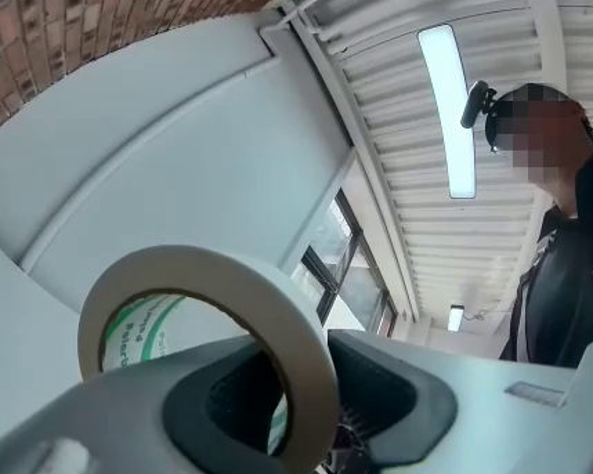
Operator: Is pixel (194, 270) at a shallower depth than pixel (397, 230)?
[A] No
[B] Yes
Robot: B
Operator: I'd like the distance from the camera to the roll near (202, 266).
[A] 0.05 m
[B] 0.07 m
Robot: B
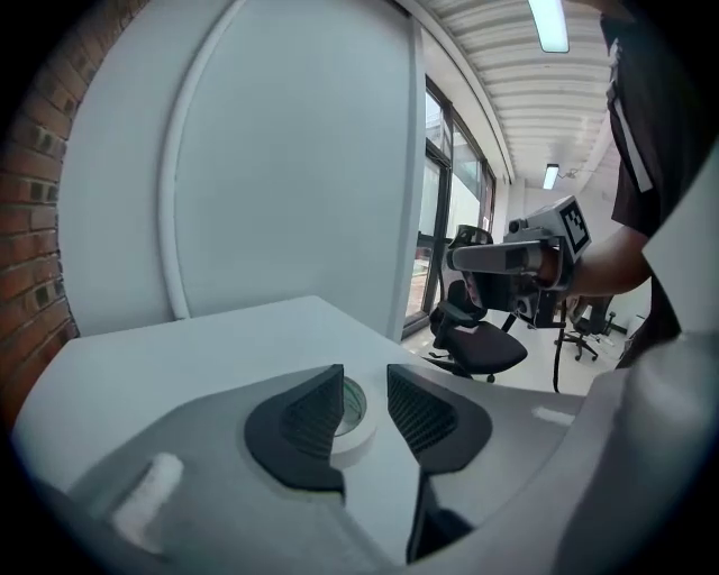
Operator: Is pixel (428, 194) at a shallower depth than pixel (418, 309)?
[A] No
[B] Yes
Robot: B
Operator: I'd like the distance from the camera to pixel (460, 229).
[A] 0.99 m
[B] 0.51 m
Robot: A
